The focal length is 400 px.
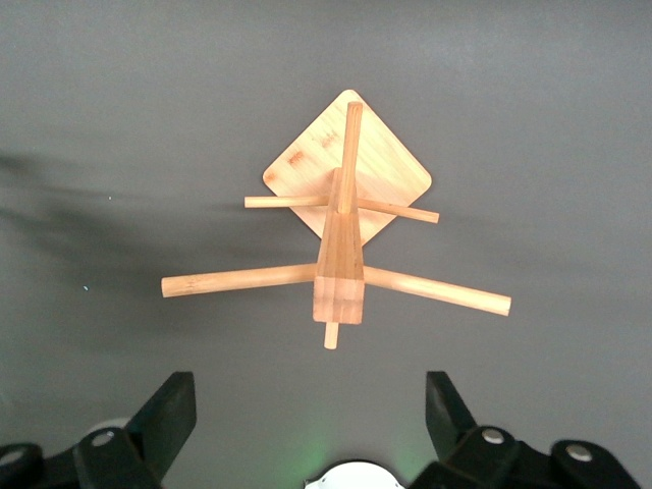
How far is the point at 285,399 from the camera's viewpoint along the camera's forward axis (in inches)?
24.85

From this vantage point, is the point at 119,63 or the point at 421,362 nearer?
the point at 119,63

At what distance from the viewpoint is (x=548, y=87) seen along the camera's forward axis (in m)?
0.469

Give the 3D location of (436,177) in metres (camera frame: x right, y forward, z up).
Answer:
(0.139, 0.509, 0.088)

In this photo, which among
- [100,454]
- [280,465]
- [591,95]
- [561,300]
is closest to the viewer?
[100,454]

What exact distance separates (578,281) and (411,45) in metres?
0.390

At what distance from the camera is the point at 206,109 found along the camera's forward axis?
0.497m

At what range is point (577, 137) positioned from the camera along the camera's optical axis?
48.5 cm

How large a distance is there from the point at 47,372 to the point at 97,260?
230 millimetres

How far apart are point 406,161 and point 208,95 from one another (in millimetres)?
262

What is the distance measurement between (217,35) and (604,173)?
0.512 metres

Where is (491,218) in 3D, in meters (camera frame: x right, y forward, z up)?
(0.216, 0.523, 0.037)

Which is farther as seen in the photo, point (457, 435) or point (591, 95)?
point (591, 95)

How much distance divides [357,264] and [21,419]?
0.763 meters

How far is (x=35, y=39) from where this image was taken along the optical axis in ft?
1.575

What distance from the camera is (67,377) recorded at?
2.090 feet

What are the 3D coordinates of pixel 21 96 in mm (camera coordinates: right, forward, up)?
(-395, 502, 193)

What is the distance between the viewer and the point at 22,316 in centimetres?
60.5

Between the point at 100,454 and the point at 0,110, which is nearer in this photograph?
the point at 100,454

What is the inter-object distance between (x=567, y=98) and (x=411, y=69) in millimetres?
193

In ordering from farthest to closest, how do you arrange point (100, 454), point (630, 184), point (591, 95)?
point (630, 184)
point (591, 95)
point (100, 454)

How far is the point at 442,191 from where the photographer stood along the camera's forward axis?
0.514 m

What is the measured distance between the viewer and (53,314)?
60.1cm
